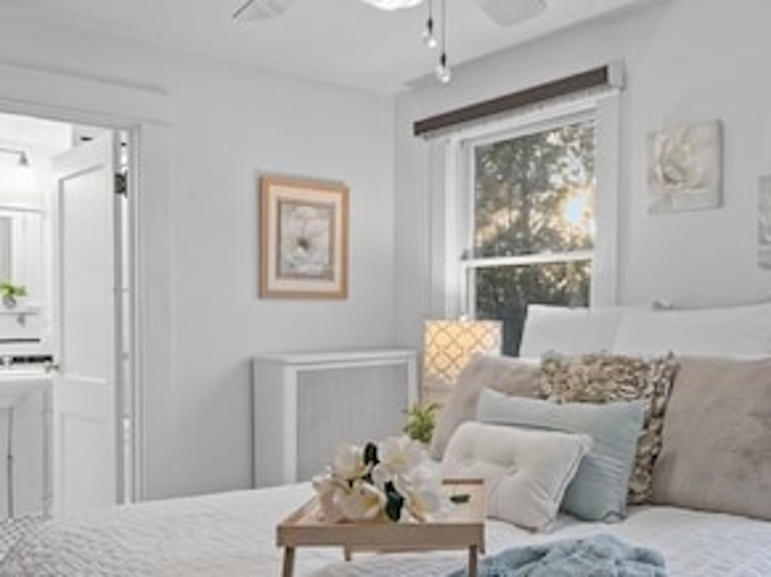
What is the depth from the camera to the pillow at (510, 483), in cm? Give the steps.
Opposite edges: (445, 447), (569, 485)
Actual span across the line of sight: about 31.1 cm
Apparent span = sqrt((569 - 445)^2 + (485 - 447)^2) = 130 px
Focal length: about 790 px
Distance = focal length * actual span / apparent span = 790 * 31.1 / 130 = 189.0 cm
